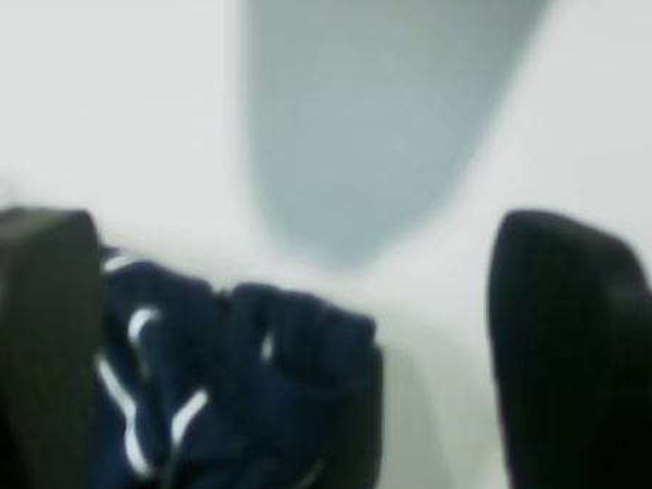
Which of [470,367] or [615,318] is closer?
[615,318]

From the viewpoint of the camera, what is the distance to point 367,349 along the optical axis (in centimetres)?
17.6

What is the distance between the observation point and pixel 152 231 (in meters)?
0.245

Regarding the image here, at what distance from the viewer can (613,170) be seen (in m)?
0.188

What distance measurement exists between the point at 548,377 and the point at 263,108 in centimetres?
16.6

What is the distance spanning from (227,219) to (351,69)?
0.056 m

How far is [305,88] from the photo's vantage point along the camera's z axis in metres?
0.236

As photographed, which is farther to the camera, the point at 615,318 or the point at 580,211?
the point at 580,211

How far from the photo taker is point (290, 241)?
0.221 metres

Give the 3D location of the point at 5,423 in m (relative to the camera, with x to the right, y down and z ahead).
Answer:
(-0.033, 0.019, 0.079)

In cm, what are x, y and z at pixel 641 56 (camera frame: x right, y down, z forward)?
(7.4, -4.3, 19.4)

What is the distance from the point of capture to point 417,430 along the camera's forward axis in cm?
18.7

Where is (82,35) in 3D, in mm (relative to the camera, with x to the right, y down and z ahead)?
(-89, -75, 290)

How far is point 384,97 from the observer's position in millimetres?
223

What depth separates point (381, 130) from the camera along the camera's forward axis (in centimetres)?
22.0

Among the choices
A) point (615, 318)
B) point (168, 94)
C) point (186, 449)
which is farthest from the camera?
point (168, 94)

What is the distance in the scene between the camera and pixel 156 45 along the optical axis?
0.271m

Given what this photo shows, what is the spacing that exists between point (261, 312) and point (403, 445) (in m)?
0.047

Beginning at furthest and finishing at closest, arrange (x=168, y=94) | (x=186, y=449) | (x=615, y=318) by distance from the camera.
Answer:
(x=168, y=94), (x=186, y=449), (x=615, y=318)

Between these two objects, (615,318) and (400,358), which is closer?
(615,318)

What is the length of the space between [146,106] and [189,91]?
18mm

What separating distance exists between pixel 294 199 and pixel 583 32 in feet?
0.278
